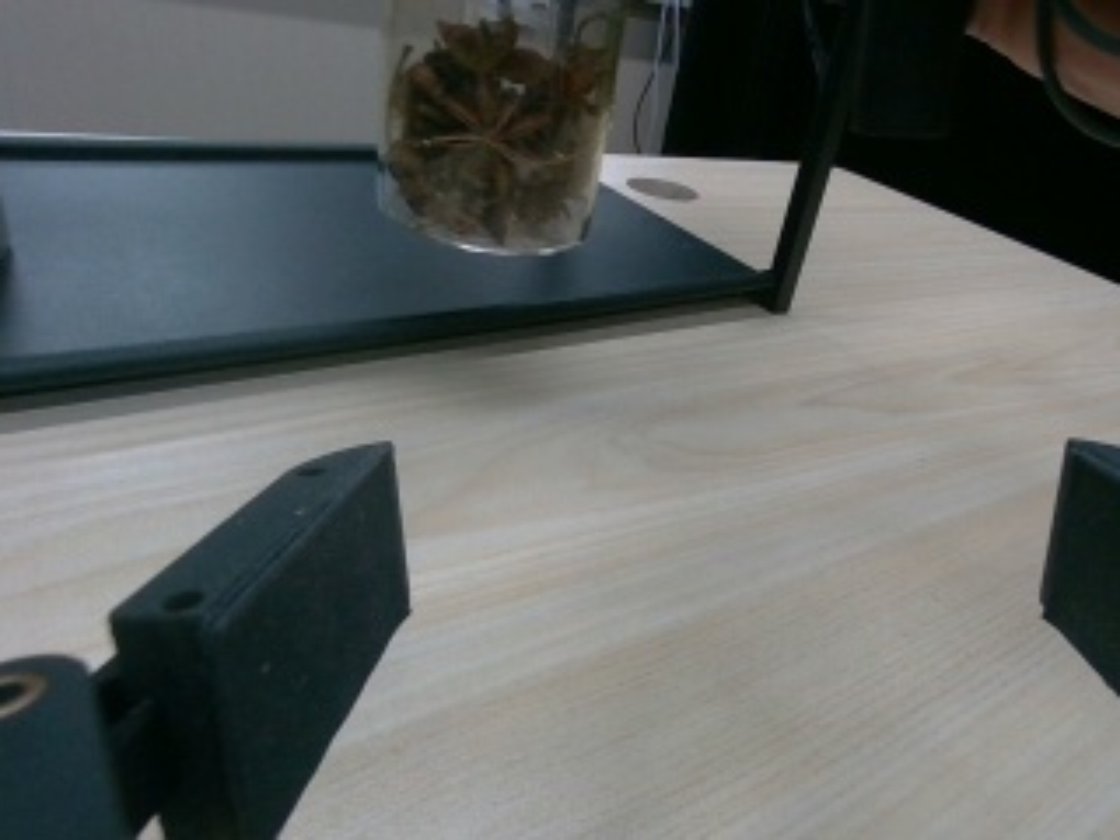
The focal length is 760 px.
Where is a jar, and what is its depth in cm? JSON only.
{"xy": [502, 64], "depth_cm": 20.2}
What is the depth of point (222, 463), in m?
0.192
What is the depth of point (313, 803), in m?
0.126
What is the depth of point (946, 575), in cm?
21.0
